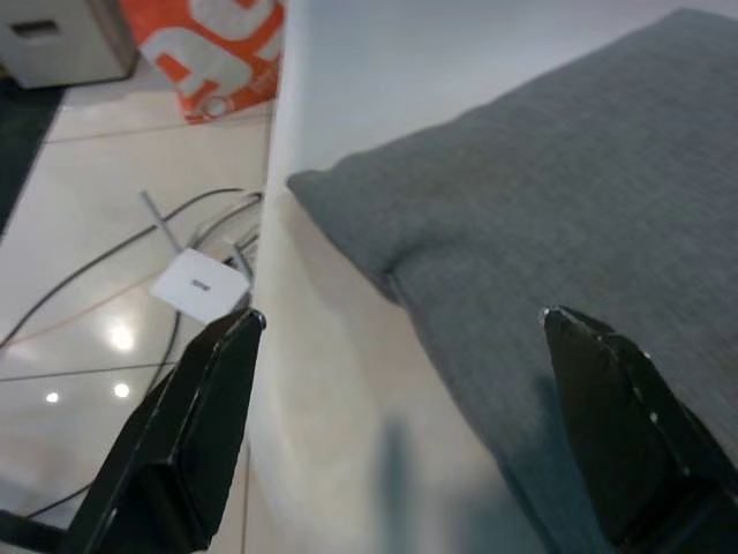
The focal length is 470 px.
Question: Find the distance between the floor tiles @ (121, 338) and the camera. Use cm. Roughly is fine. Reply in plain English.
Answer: The floor tiles @ (121, 338) sits 75cm from the camera.

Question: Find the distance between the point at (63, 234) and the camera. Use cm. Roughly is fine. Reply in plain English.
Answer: The point at (63, 234) sits 87cm from the camera.

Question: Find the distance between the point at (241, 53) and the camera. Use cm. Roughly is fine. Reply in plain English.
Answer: The point at (241, 53) sits 92cm from the camera.

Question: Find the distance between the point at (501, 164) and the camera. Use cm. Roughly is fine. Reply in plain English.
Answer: The point at (501, 164) sits 24cm from the camera.

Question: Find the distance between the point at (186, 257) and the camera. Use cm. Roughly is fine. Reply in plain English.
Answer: The point at (186, 257) sits 78cm from the camera.

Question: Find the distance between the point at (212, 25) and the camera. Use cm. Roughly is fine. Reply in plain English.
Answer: The point at (212, 25) sits 86cm from the camera.

